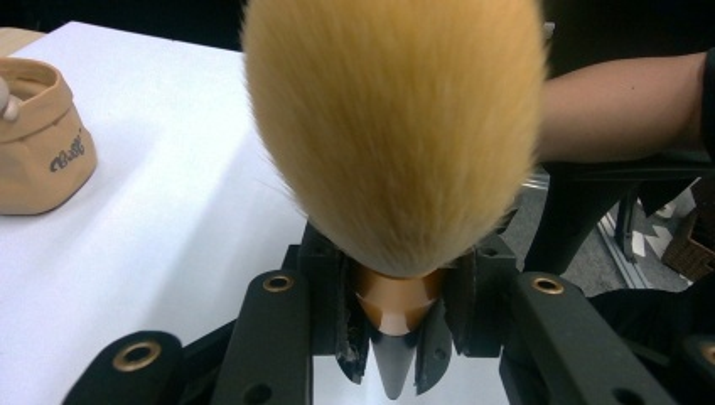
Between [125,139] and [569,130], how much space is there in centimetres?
38.4

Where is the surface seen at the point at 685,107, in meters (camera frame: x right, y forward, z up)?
(0.261, 0.289, 0.076)

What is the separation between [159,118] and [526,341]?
0.38 meters

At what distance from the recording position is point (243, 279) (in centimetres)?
24.9

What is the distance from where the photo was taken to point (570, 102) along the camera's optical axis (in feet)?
0.98

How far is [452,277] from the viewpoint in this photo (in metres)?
0.09

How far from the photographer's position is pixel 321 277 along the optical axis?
0.265ft

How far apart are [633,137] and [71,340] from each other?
0.43 m

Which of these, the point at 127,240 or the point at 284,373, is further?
the point at 127,240

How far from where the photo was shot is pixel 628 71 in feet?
0.97

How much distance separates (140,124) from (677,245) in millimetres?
1515

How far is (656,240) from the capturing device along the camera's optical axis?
4.170 feet

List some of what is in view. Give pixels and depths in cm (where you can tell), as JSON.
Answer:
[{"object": "gold ferrule", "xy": [397, 299], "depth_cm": 8.6}, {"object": "bristles", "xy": [397, 127]}, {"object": "pouch", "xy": [39, 144], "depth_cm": 23.4}]

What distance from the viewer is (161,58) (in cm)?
42.4

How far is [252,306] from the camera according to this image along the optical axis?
2.68 inches

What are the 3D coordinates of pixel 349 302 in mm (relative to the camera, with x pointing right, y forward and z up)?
(-2, 93, -25)

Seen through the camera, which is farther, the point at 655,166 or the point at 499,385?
the point at 655,166

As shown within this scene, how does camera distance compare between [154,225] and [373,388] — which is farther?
[154,225]
